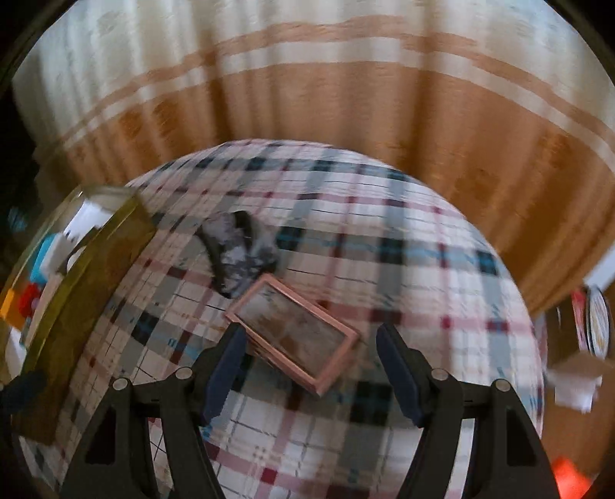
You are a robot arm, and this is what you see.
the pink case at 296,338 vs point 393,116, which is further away It's point 393,116.
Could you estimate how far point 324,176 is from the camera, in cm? It's roughly 23.4 centimeters from the lens.
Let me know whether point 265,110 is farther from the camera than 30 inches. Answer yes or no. no
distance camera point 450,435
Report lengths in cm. Estimated at 4.3 centimeters.
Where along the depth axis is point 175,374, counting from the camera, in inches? 2.7 inches, roughly.
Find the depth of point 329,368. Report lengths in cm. Its depth is about 11.1 centimeters.
